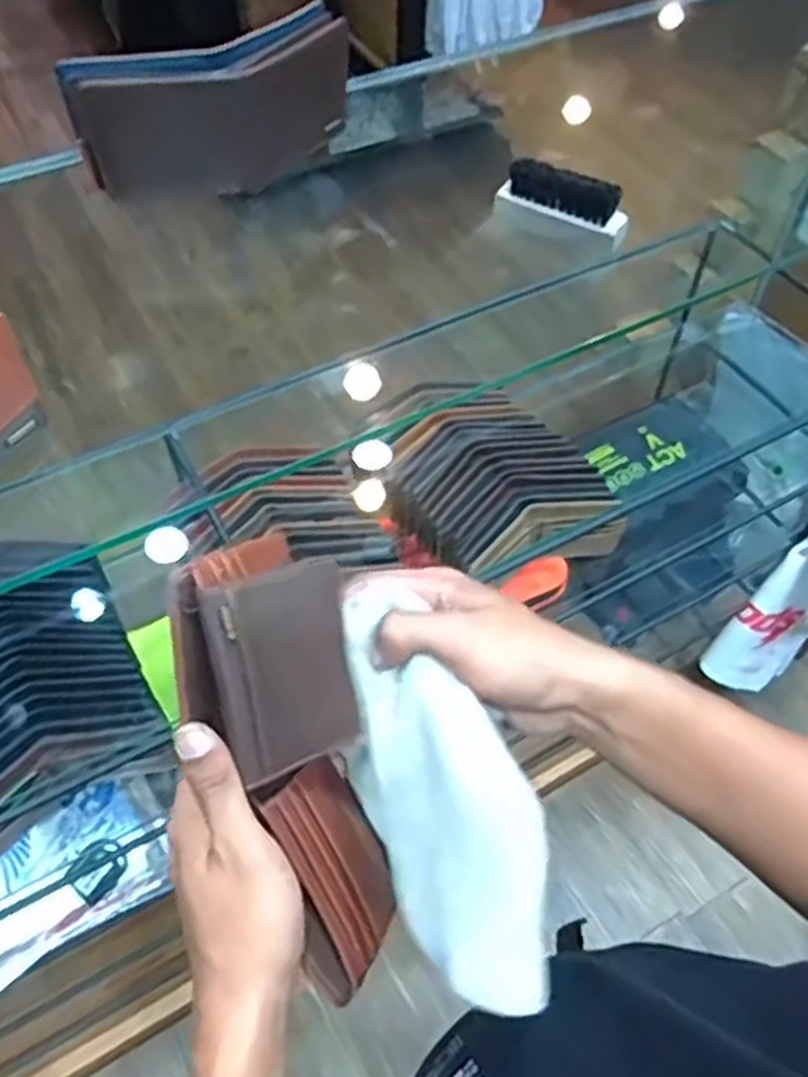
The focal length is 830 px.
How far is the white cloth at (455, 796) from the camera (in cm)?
38.2
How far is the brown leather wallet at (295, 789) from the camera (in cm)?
41.1
